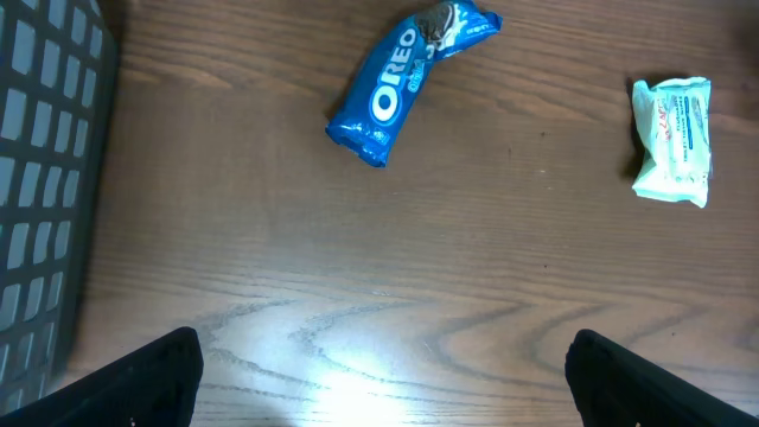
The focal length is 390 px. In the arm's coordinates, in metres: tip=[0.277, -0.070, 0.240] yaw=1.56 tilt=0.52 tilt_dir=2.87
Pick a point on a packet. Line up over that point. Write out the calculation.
Packet: at (670, 104)
Where the gripper would land: (338, 262)
Gap right in the picture ≈ 0.313 m
Gap up in the picture ≈ 0.153 m
Picture right, in the arm's axes = (cos(yaw), sin(yaw)) = (cos(1.56), sin(1.56)) = (0.011, 1.000)
Picture up, in the arm's axes = (-sin(yaw), cos(yaw)) = (-1.000, 0.011)
Move = gap right × picture right + gap up × picture up = 0.313 × (0.011, 1.000) + 0.153 × (-1.000, 0.011) = (-0.150, 0.315) m
Target = tip + move = (0.277, -0.070) + (-0.150, 0.315) = (0.127, 0.245) m
Distance to move = √((-0.150)² + 0.315²) = 0.349 m
Lined up already (within 0.02 m)? 0.349 ≥ 0.02, so no
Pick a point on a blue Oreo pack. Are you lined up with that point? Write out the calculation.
Blue Oreo pack: at (448, 27)
Where the gripper would land: (338, 262)
Gap right in the picture ≈ 0.085 m
Gap up in the picture ≈ 0.198 m
Picture right, in the arm's axes = (cos(yaw), sin(yaw)) = (cos(1.56), sin(1.56)) = (0.011, 1.000)
Picture up, in the arm's axes = (-sin(yaw), cos(yaw)) = (-1.000, 0.011)
Move = gap right × picture right + gap up × picture up = 0.085 × (0.011, 1.000) + 0.198 × (-1.000, 0.011) = (-0.197, 0.087) m
Target = tip + move = (0.277, -0.070) + (-0.197, 0.087) = (0.080, 0.017) m
Distance to move = √((-0.197)² + 0.087²) = 0.215 m
Lined up (within 0.02 m)? 0.215 ≥ 0.02, so no
